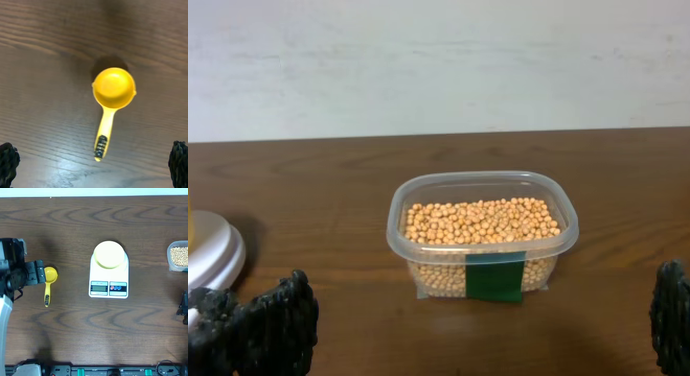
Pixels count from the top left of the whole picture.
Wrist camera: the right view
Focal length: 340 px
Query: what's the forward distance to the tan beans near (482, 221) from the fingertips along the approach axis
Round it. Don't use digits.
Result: Eight inches.
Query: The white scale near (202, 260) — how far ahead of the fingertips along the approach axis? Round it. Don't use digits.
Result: Six inches.
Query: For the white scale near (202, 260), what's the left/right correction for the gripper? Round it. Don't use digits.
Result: Left nine inches.
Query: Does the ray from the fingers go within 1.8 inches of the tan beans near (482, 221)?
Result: No.
